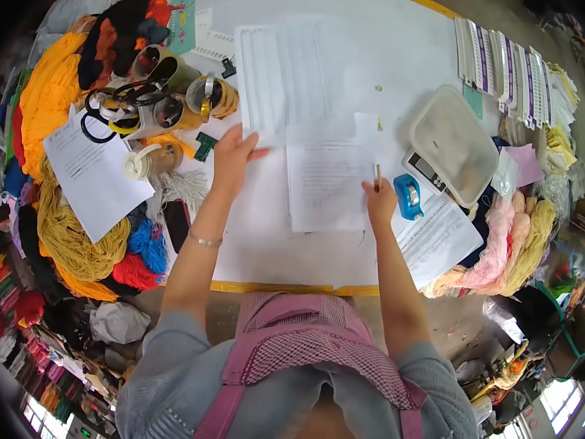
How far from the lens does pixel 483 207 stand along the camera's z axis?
1.628ft

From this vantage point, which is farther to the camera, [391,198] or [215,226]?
[391,198]

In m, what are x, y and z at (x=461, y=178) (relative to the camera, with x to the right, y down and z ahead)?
(0.470, -0.121, 0.490)

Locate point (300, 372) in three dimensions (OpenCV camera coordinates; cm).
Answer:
(0.6, 16.1, 19.7)

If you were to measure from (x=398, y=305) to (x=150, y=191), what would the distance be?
608 mm

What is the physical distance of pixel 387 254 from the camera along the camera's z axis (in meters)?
0.437

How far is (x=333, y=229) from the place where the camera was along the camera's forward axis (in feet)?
1.939

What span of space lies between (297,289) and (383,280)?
30.3 centimetres

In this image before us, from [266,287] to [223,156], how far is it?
0.442 metres

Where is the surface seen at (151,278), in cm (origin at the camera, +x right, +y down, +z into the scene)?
(-42.5, 17.0, 56.0)

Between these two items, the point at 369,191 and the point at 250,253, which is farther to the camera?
the point at 250,253

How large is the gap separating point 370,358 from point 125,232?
22.50 inches

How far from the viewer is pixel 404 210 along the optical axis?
1.779ft

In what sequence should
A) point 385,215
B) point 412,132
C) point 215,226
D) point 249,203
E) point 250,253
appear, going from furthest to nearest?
point 250,253 → point 249,203 → point 385,215 → point 412,132 → point 215,226

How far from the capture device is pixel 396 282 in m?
0.402

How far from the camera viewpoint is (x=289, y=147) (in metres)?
0.512

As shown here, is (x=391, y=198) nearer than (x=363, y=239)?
Yes

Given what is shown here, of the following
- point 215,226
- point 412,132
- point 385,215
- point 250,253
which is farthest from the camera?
point 250,253

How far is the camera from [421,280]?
2.069 feet

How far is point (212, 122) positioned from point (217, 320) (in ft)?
5.761

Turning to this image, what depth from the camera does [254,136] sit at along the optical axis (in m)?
0.391

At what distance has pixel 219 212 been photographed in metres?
0.356

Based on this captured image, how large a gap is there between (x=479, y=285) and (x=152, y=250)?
1.035 metres
